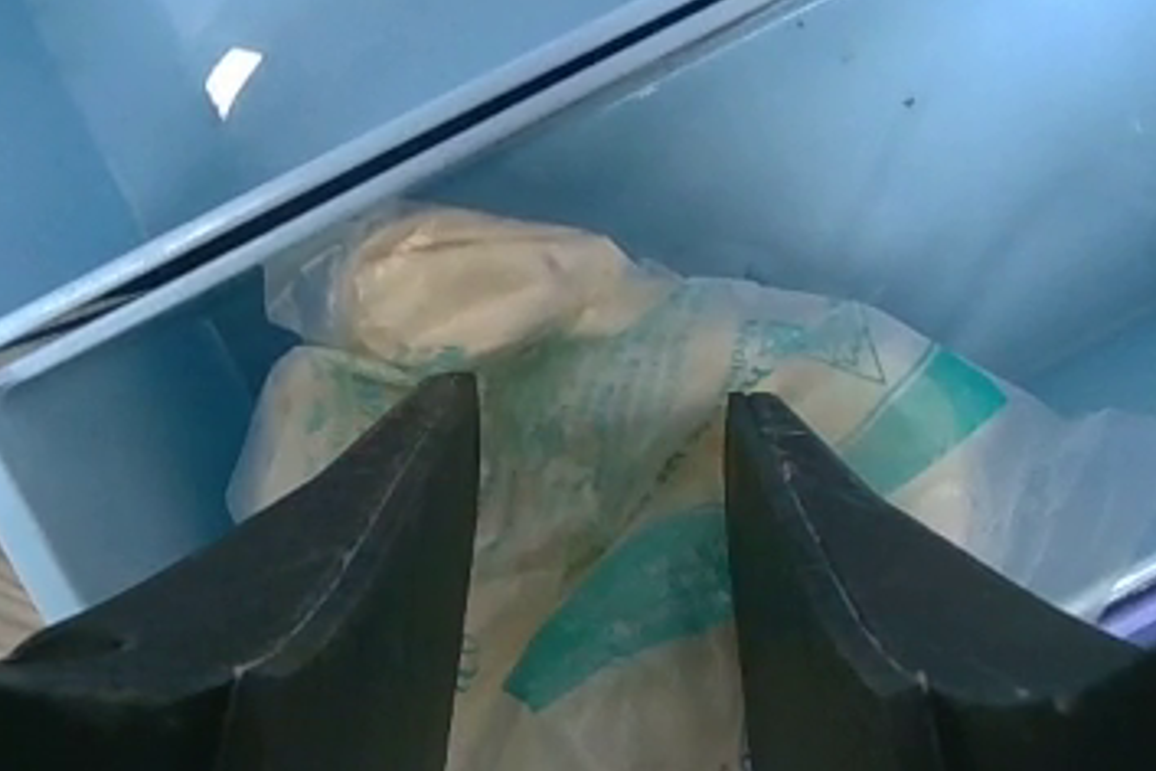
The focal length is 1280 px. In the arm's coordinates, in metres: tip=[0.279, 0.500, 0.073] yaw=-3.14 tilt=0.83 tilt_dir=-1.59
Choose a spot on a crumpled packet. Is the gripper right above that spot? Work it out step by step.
Crumpled packet: at (452, 292)
Where the gripper would land: (595, 427)
Gap right in the image ≈ -0.016 m
Gap up in the image ≈ 0.016 m
Image right, in the arm's axes = (cos(yaw), sin(yaw)) = (cos(-3.14), sin(-3.14)) = (-1.000, -0.002)
Image up, in the arm's axes = (-sin(yaw), cos(yaw)) = (0.002, -1.000)
Move = gap right × image right + gap up × image up = -0.016 × (-1.000, -0.002) + 0.016 × (0.002, -1.000) = (0.016, -0.016) m
Target = tip + move = (0.279, 0.500) + (0.016, -0.016) = (0.295, 0.484) m
Length of the move = √(0.016² + (-0.016)²) = 0.023 m
Lined up (within 0.02 m)? 0.023 ≥ 0.02, so no
